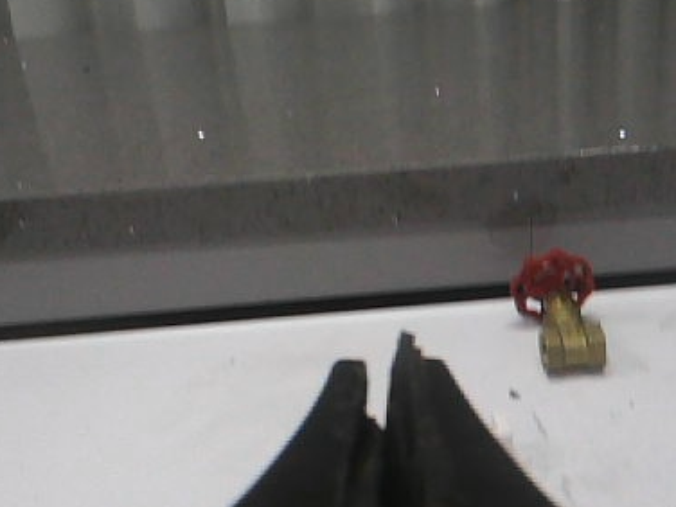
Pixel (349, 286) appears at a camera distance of 591 millimetres.
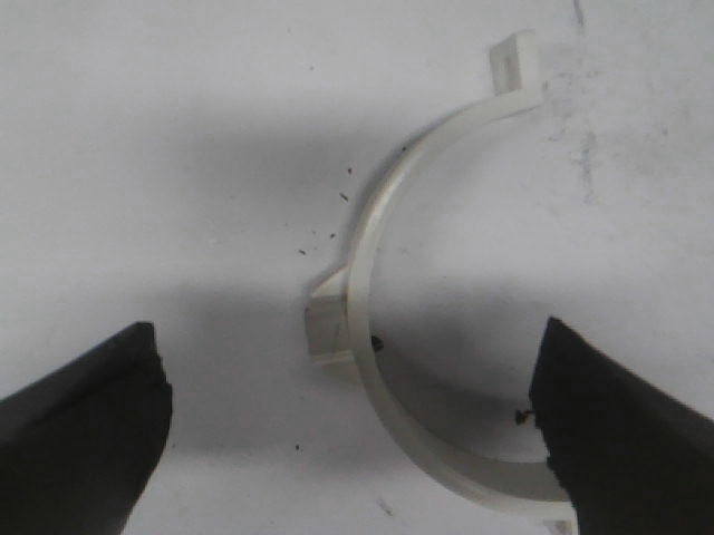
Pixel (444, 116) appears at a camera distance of 162 millimetres.
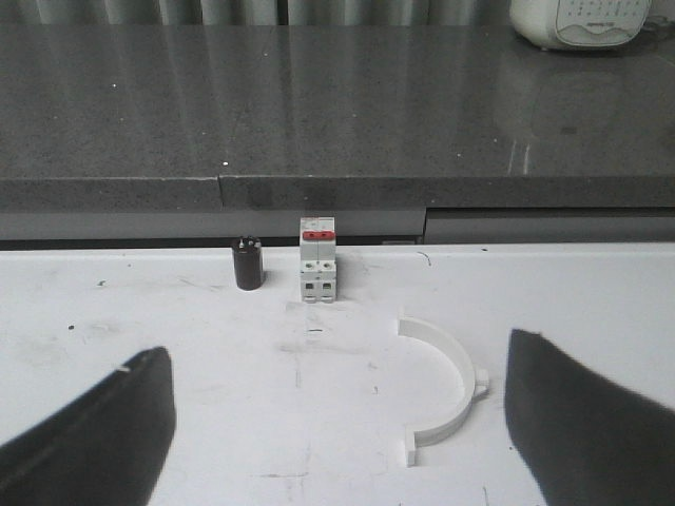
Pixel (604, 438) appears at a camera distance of 80 millimetres.
